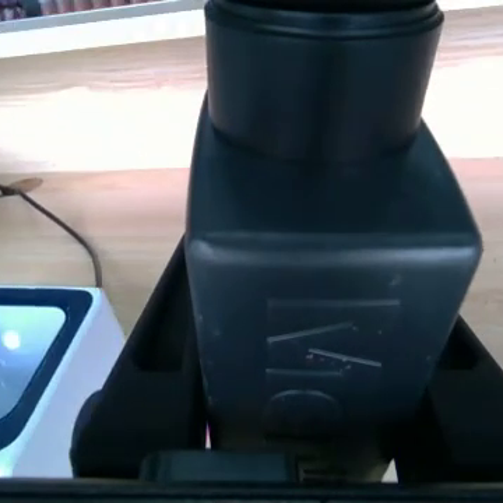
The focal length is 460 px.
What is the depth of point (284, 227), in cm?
5.5
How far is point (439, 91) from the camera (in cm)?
42.7
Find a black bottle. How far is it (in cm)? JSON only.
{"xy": [334, 242], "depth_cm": 5.4}
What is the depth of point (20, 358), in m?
0.217
